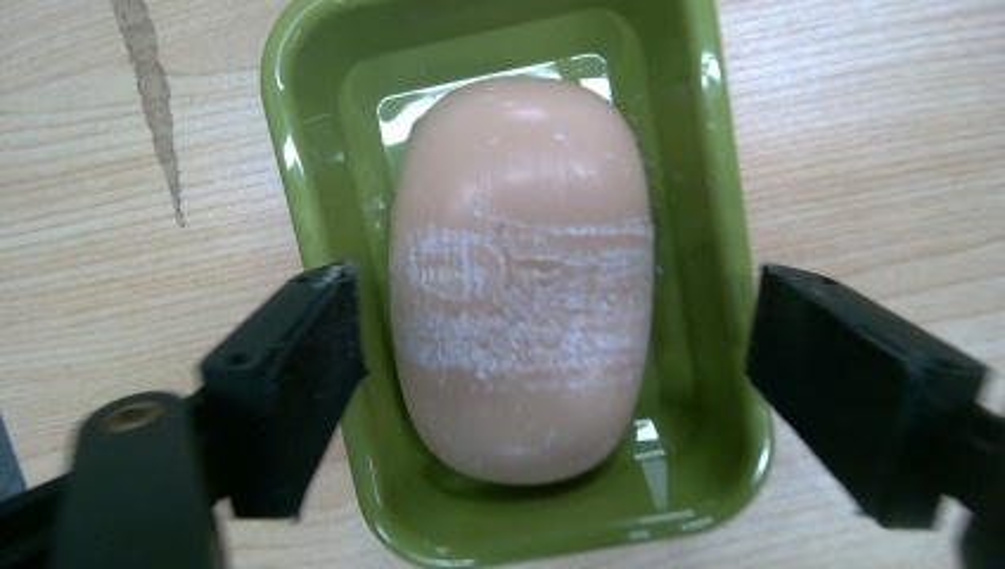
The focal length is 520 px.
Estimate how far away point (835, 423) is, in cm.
7.4
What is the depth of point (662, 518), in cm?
11.4
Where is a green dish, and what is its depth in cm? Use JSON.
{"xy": [363, 60], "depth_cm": 11.7}
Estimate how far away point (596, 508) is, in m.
0.118
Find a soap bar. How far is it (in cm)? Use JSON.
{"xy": [522, 224], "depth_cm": 10.2}
